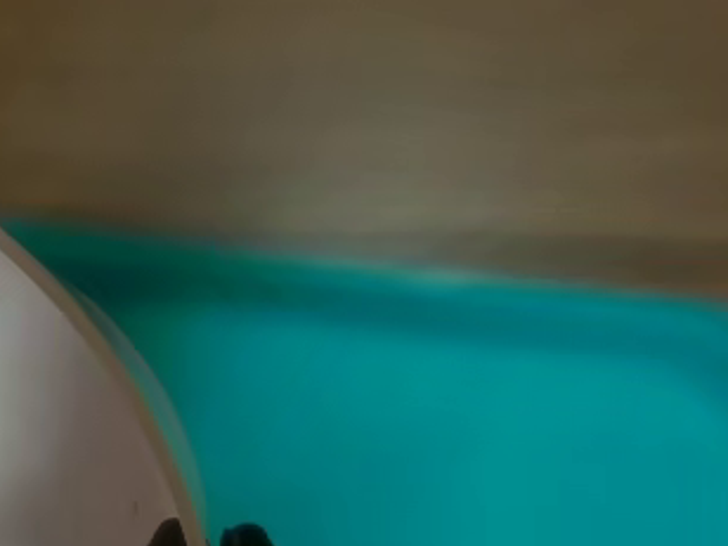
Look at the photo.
<question>Please determine how far apart the surface at (700, 254) and the surface at (473, 247) are. In inches, please. Round it.</question>
<answer>2 inches</answer>
<question>Say the depth of the surface at (724, 362). In inches, please. Round it.</question>
<answer>8 inches</answer>
<question>Compute the depth of the surface at (473, 247) in camera coordinates. In inches, please. Round it.</question>
<answer>7 inches</answer>
<question>How far away does the surface at (258, 55) sit from the point where this was shot? In inches, please. Round it.</question>
<answer>7 inches</answer>
